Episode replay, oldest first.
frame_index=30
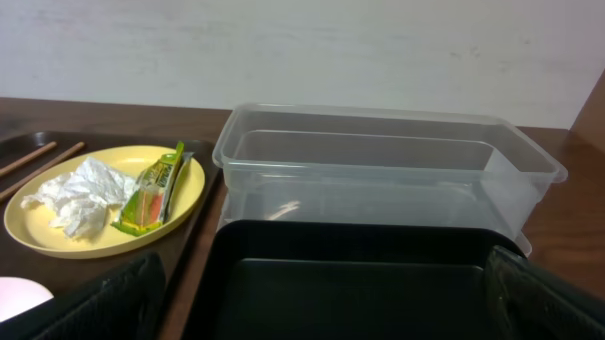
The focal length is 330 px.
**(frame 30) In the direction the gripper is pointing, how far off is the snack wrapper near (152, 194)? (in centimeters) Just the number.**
22.5

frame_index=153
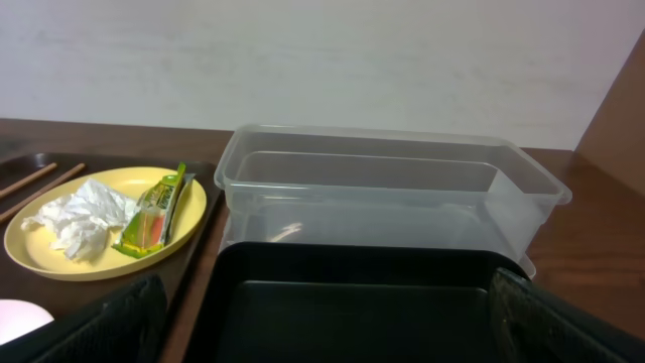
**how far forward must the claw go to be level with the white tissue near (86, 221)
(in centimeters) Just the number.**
20.3

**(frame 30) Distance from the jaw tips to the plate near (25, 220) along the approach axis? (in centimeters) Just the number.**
18.5

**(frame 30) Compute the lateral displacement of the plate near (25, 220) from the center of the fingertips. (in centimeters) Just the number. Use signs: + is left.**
28.5

